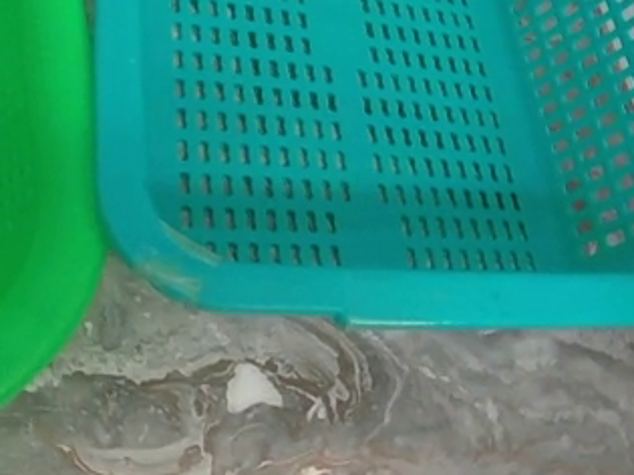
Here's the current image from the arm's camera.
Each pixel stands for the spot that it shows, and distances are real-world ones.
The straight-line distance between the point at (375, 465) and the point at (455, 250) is 0.102 m.
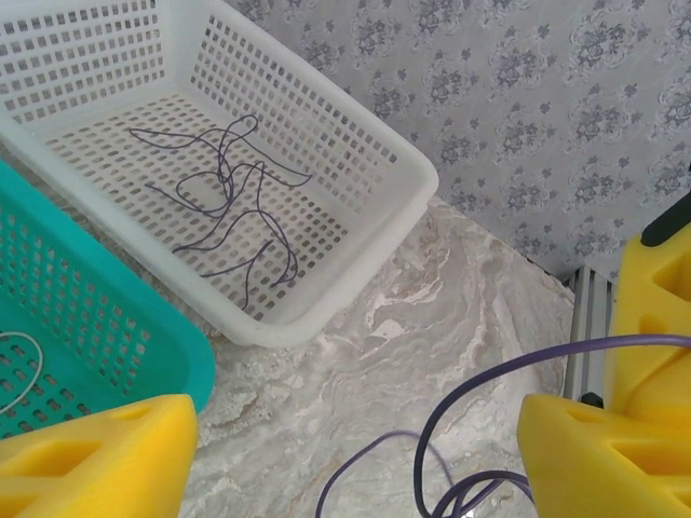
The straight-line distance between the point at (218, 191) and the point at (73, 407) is 0.224 m.
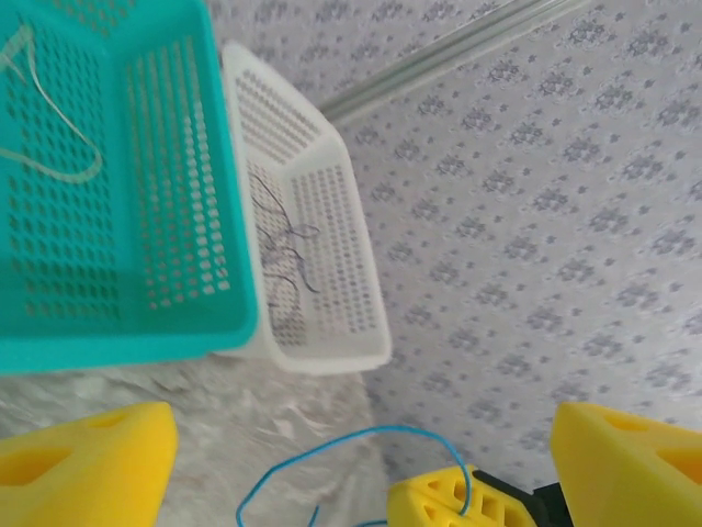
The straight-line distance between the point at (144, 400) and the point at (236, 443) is 0.112 m.
